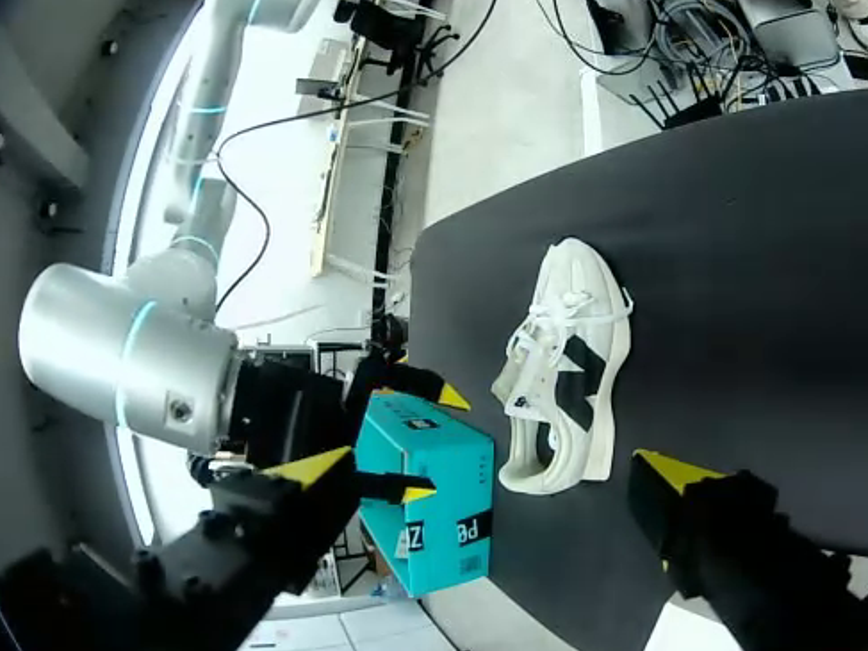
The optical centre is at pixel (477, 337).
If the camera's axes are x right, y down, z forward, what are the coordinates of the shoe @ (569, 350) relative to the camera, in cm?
(8.3, 2.6, 38.0)
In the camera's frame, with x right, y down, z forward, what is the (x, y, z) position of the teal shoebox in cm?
(-8.7, 34.4, 52.9)
